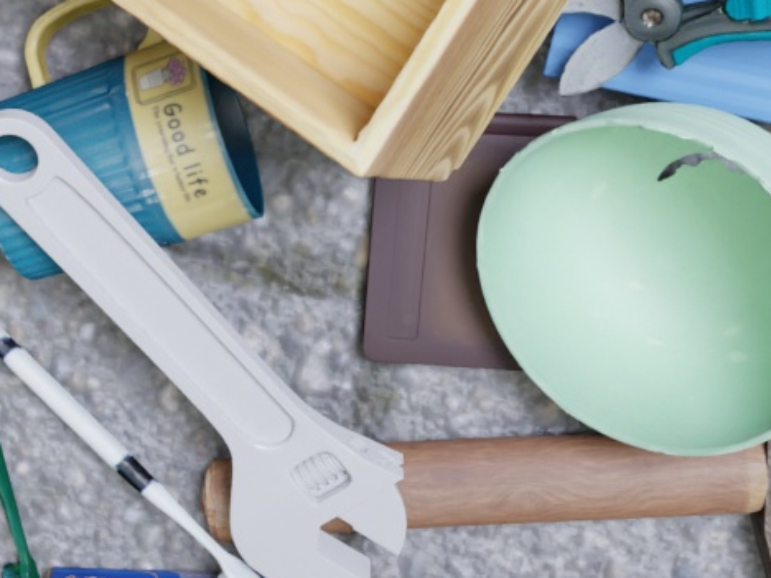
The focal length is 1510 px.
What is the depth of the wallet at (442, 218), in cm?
67.8
